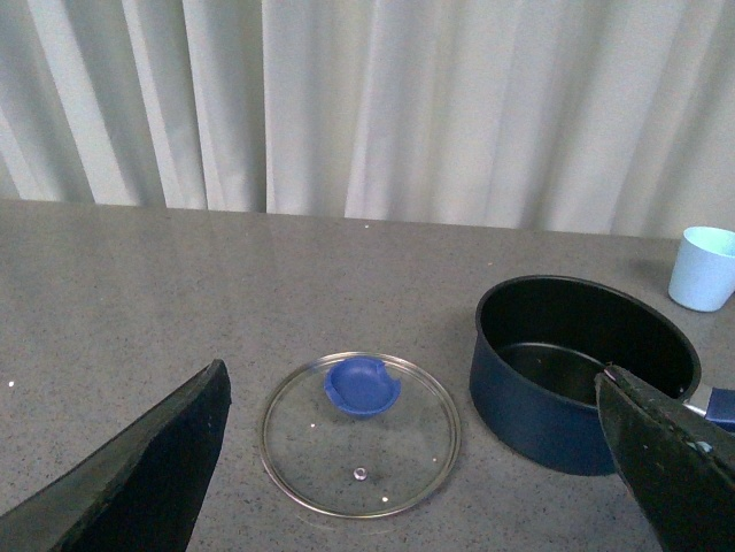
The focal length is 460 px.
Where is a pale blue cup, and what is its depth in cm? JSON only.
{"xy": [703, 276], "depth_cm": 52.4}
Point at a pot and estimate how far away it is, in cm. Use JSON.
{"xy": [549, 330], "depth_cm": 46.6}
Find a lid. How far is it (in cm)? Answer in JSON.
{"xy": [346, 465], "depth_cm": 35.6}
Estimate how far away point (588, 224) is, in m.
0.715
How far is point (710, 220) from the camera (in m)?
0.703
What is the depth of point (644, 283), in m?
0.598
